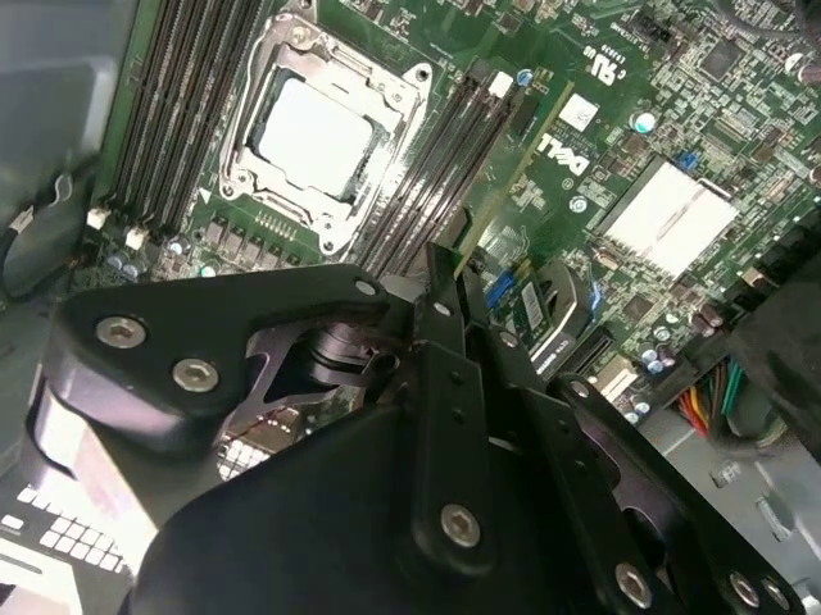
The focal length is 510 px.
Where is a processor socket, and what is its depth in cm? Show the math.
Location: (323, 121)
Edges: (283, 213), (352, 49)
Apparent size = sqrt((352 - 283)**2 + (213 - 49)**2) = 178 px
Real size ~ 8.2 cm
Distance = focal length * real size / apparent size = 510 * 8.2 / 178 = 23.5 cm
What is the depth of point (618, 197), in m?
0.238
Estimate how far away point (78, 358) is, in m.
0.065
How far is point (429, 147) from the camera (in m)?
0.232
